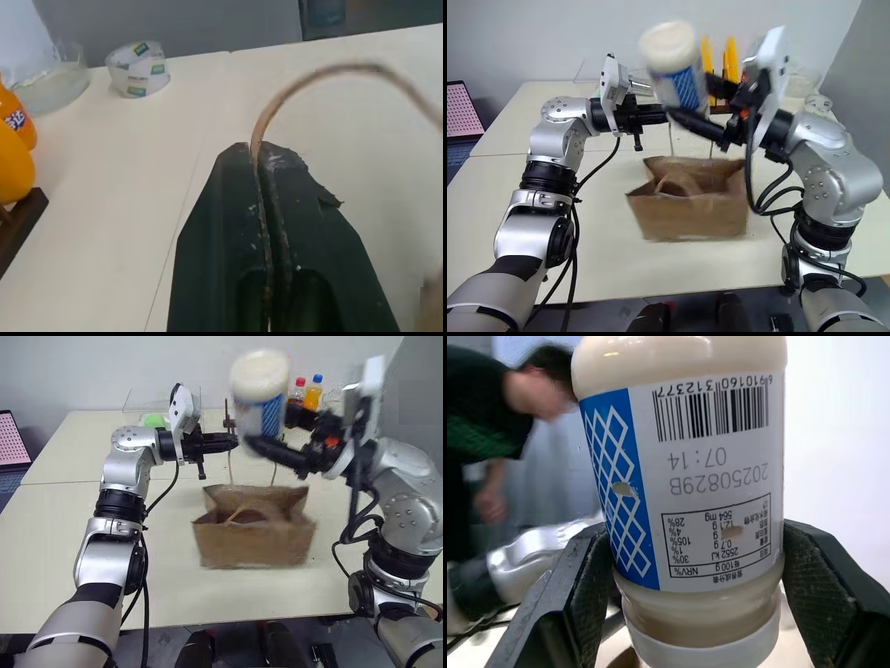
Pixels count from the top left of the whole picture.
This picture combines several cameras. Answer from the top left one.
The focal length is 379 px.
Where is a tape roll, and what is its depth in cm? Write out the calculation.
Pixel: (138, 68)
Edge pixels: (111, 77), (166, 61)
Span in the image = sqrt((166 - 111)**2 + (77 - 61)**2) = 57 px
Actual span ~ 8.9 cm
Distance = focal length * actual span / span in the image = 379 * 8.9 / 57 = 59.2 cm
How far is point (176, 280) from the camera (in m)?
0.062
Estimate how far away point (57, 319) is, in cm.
30.3
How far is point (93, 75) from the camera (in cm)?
69.5
